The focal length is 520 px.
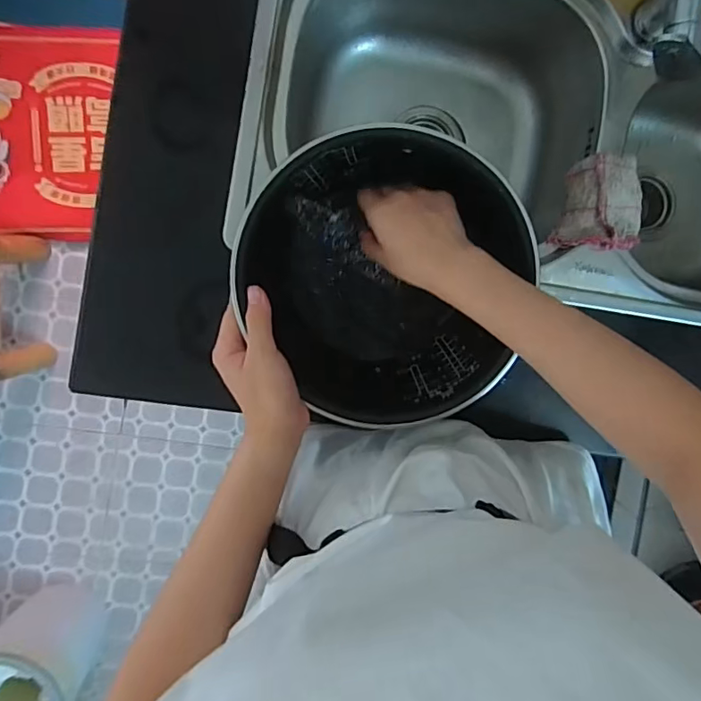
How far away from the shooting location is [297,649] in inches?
9.87

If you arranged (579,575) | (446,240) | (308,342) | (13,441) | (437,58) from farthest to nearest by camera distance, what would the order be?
(13,441), (437,58), (308,342), (446,240), (579,575)

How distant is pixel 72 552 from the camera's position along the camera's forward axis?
1390 mm

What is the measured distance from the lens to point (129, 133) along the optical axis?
1.660 feet

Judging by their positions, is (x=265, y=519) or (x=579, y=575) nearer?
(x=579, y=575)

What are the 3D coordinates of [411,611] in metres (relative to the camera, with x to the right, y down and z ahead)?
(0.031, 0.120, 0.259)

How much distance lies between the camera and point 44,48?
118.7 cm

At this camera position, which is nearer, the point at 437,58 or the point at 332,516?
the point at 332,516

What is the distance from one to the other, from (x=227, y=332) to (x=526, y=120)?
0.499 meters

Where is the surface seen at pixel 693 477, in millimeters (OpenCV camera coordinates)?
(201, 73, 292)

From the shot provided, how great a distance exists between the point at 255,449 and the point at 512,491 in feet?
0.666

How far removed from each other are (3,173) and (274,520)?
3.963 ft

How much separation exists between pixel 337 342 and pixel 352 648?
0.977 feet

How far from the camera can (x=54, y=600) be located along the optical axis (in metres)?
1.379

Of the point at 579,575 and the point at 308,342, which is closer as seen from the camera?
the point at 579,575

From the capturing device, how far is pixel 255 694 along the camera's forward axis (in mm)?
238

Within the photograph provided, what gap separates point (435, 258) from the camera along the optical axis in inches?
15.60

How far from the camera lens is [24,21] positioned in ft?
3.900

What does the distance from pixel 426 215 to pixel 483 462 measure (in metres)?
0.209

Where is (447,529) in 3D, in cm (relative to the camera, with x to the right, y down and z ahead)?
(6.3, 10.9, 33.4)

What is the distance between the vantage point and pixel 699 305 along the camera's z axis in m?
0.549

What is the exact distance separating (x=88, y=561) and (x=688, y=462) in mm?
1432

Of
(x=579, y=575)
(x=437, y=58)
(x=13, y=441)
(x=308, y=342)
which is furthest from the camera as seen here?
(x=13, y=441)
